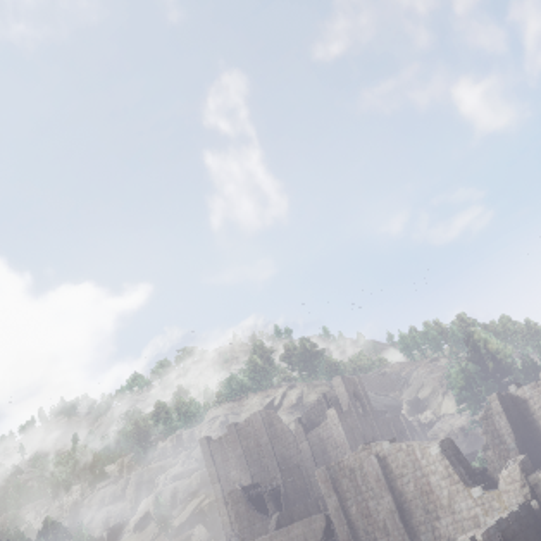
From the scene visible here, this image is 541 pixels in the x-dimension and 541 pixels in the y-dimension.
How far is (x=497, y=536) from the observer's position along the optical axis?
2480cm

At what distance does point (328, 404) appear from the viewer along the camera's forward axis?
75.4 meters

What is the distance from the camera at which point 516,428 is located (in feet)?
124

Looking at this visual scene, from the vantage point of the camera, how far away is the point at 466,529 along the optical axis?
31.2 meters

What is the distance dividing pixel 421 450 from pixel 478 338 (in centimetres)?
4550

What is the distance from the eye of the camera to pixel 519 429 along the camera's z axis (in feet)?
124

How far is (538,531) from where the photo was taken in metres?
27.0

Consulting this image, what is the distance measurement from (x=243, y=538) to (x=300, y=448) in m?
12.2

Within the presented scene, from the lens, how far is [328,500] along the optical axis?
3952 centimetres

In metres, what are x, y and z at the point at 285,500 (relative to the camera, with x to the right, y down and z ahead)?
(1.85, 23.60, 57.36)

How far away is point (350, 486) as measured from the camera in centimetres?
3823

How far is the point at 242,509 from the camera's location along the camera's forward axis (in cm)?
5880

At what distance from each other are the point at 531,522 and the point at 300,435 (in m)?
41.3

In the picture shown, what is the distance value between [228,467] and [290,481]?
586 inches

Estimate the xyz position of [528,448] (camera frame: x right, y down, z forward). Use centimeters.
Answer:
(1791, 1239, 3734)

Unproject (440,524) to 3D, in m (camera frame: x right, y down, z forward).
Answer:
(10.20, 15.09, 32.58)
